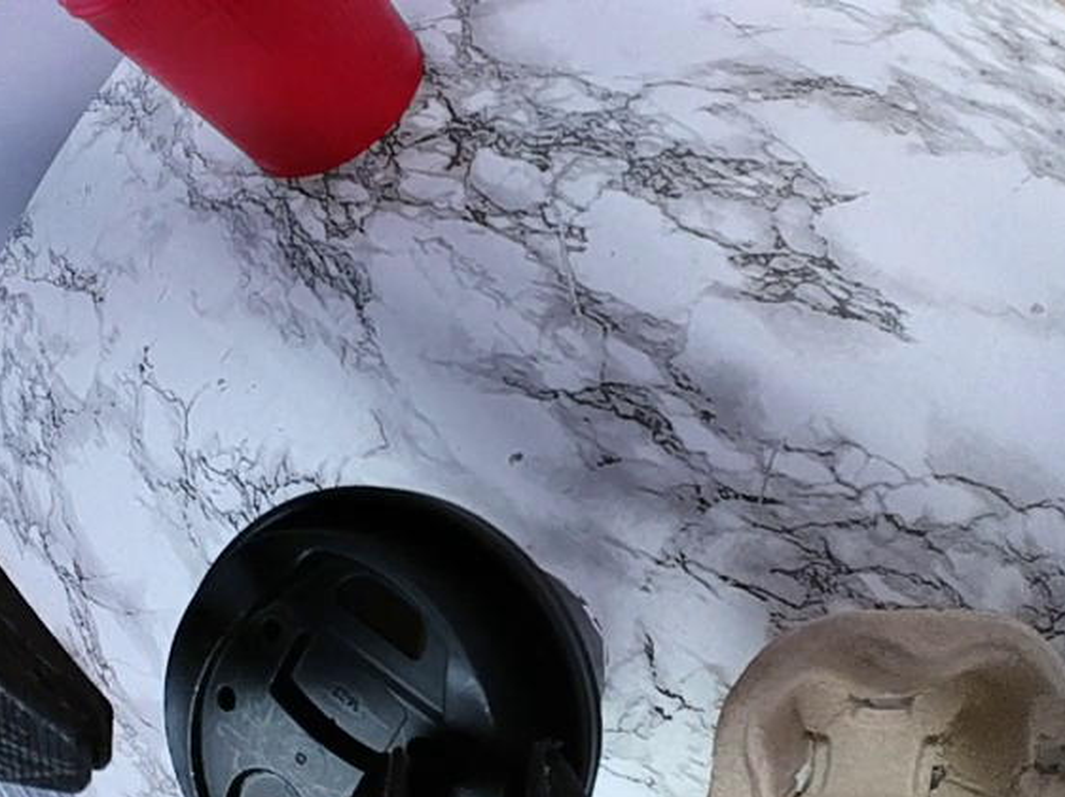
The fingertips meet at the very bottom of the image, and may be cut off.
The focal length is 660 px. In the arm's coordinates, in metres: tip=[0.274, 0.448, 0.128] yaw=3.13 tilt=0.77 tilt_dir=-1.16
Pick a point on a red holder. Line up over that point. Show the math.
Red holder: at (306, 80)
Where the gripper would land: (467, 779)
Offset right in the image ≈ -0.093 m
Offset up in the image ≈ 0.232 m
Image right, in the arm's axes = (cos(yaw), sin(yaw)) = (cos(3.13), sin(3.13)) = (-1.000, 0.012)
Image up, in the arm's axes = (-sin(yaw), cos(yaw)) = (-0.012, -1.000)
Move = offset right * image right + offset up * image up = -0.093 * (-1.000, 0.012) + 0.232 * (-0.012, -1.000) = (0.090, -0.233) m
Goal = tip + move = (0.274, 0.448) + (0.090, -0.233) = (0.364, 0.215) m
Length of the move = sqrt(0.090^2 + (-0.233)^2) = 0.250 m
Lined up before the move (within 0.02 m)? 0.250 >= 0.02, so no
